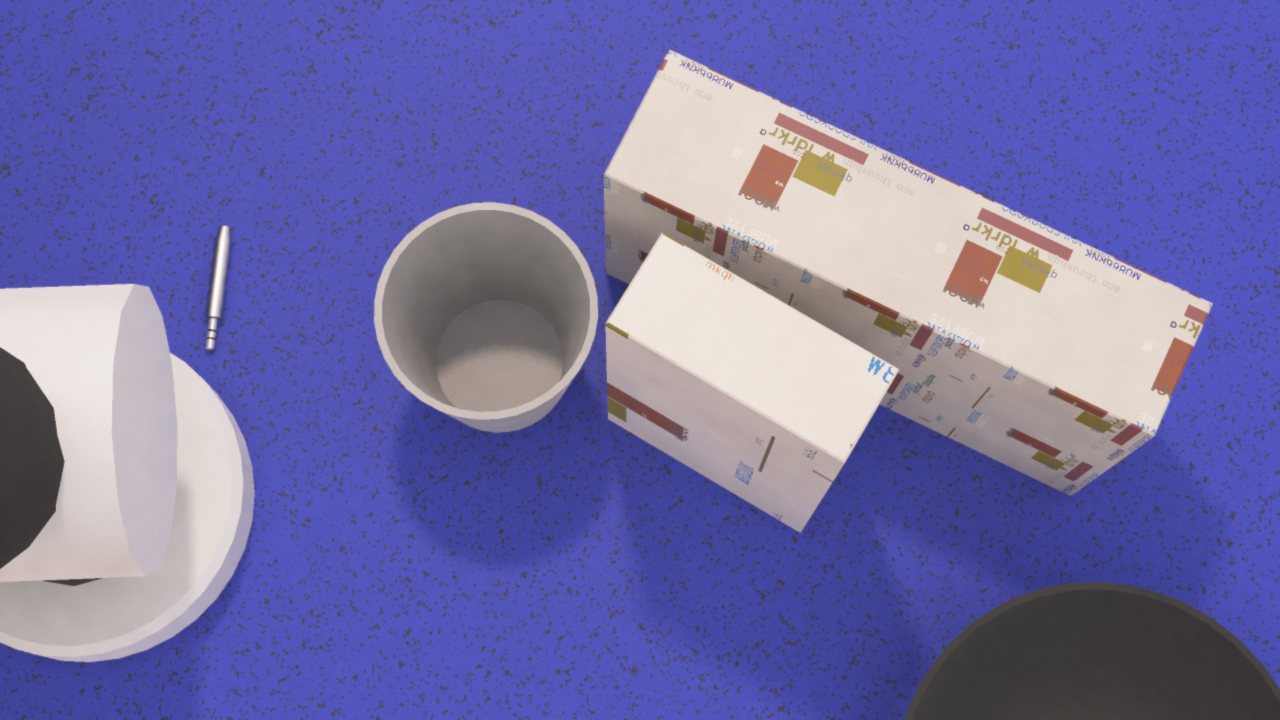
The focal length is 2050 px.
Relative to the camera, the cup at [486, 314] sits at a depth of 35 inches.
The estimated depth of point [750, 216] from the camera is 30 inches.
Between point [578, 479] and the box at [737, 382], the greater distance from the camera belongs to point [578, 479].
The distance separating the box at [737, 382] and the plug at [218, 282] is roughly 11 inches.
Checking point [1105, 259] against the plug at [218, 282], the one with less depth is point [1105, 259].
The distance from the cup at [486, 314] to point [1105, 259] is 11 inches.
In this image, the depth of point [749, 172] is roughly 30 inches.
